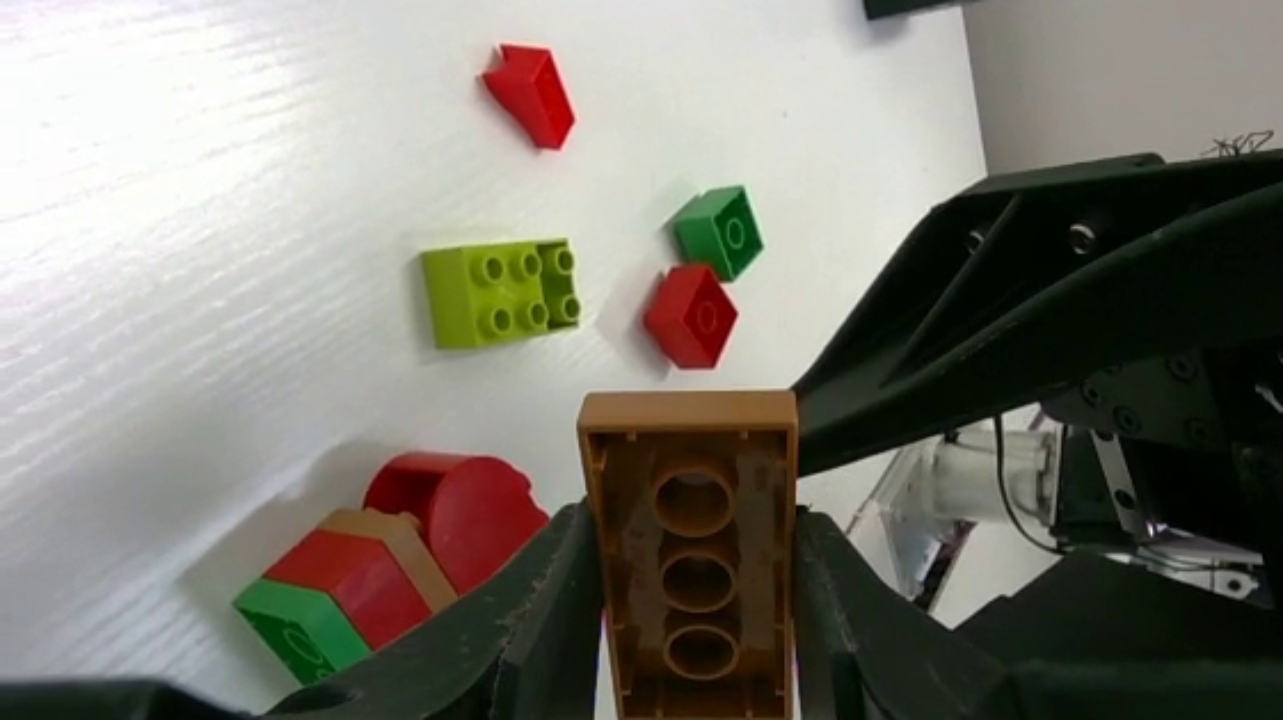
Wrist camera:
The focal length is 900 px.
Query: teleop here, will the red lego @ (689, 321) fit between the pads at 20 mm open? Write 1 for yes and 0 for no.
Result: 0
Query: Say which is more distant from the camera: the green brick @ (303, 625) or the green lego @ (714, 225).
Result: green lego
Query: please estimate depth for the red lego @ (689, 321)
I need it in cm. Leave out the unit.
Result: 36.7
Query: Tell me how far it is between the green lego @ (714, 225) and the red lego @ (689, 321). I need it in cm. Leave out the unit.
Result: 4.4
